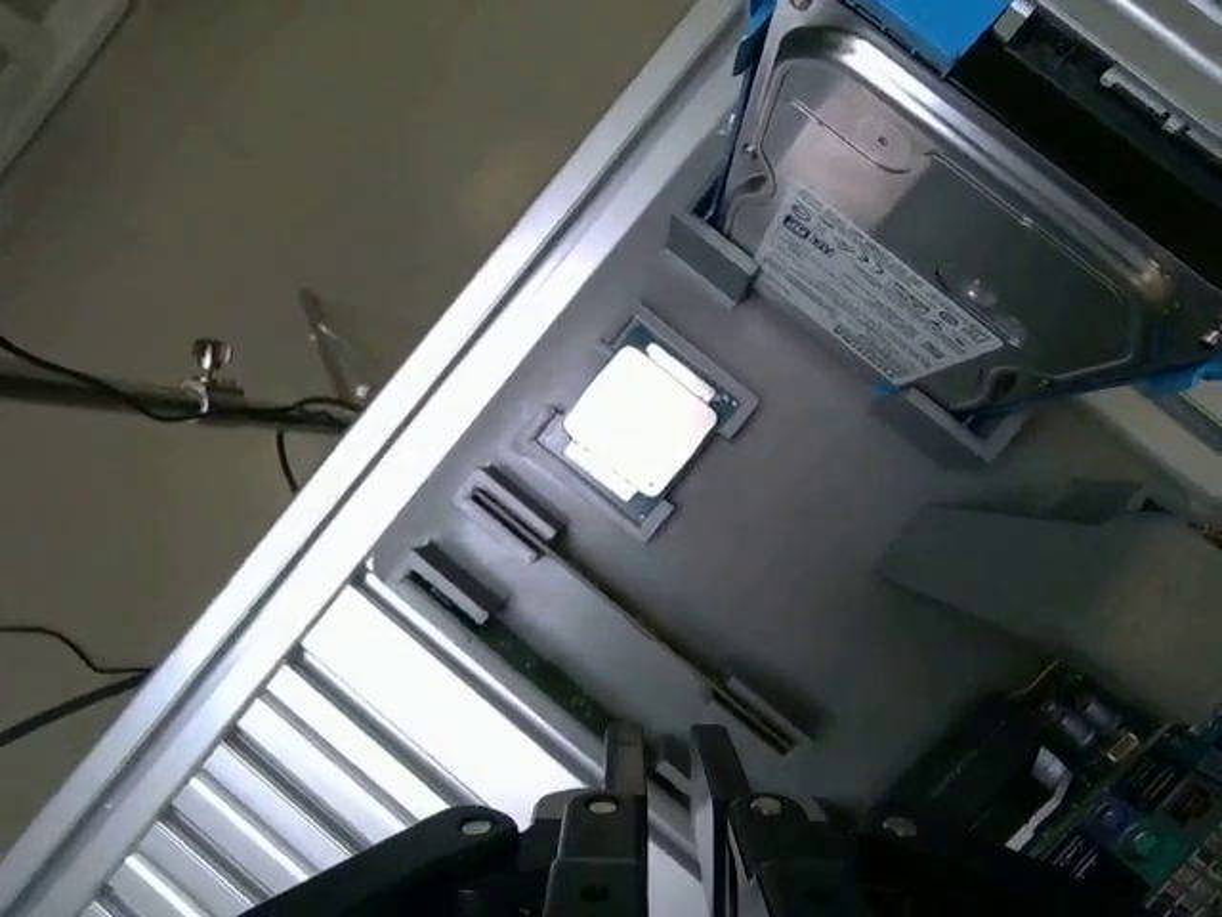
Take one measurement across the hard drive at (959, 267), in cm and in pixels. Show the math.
Physical span ≈ 9.9 cm
Endpoints: (747, 102), (1109, 383)
Apparent span = √((1109 - 747)² + (383 - 102)²) = 458 px
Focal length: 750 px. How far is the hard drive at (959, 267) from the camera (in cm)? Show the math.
Depth = focal length · physical span / apparent span = 750 · 9.9 / 458 = 16.2 cm
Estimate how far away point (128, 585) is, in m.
1.163
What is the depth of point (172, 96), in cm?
119.8
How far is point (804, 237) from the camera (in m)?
0.197
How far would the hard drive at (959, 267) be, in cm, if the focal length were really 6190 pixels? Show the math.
Depth = focal length · physical span / apparent span = 6190 · 9.9 / 458 = 133.8 cm
